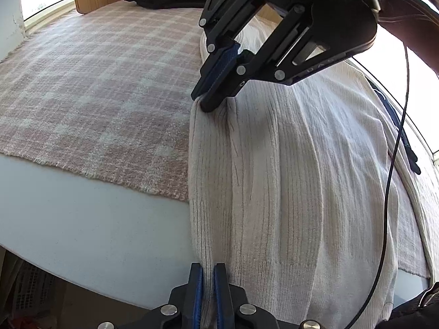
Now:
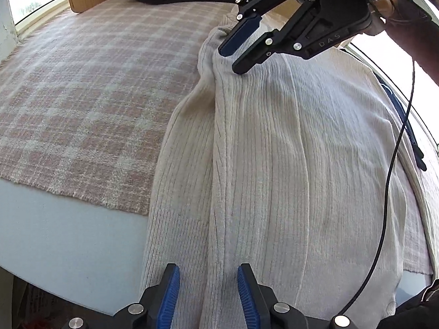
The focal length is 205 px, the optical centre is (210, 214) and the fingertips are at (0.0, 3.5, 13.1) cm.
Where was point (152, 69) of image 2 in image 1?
[143, 63]
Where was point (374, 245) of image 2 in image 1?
[369, 238]
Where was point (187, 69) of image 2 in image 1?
[175, 64]
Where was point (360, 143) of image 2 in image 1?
[349, 138]
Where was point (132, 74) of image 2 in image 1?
[125, 66]
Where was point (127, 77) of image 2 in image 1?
[119, 68]
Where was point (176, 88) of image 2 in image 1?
[163, 78]
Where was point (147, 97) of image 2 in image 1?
[135, 85]
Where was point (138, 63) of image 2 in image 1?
[131, 57]
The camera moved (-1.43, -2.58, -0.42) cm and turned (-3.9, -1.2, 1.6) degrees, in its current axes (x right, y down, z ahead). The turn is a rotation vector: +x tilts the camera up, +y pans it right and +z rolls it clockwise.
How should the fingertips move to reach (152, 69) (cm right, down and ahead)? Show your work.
In image 1: (143, 63)
Lens distortion: too large to triangulate
Depth ≈ 15.2 cm
Right of the camera ≈ -5.5 cm
Down from the camera ≈ -13.6 cm
From the fingertips = (right, down, depth) - fingertips = (-5.5, -13.6, 15.2) - (0.0, 3.5, 13.1) = (-5.5, -17.1, 2.1) cm
Is that point where the fingertips would close? no
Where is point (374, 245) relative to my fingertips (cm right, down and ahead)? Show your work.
In image 1: (369, 238)
Lens distortion: too large to triangulate
Depth ≈ 15.1 cm
Right of the camera ≈ 16.1 cm
Down from the camera ≈ 3.1 cm
From the fingertips = (right, down, depth) - fingertips = (16.1, 3.1, 15.1) - (0.0, 3.5, 13.1) = (16.1, -0.4, 2.0) cm
Is that point where the fingertips would close? no
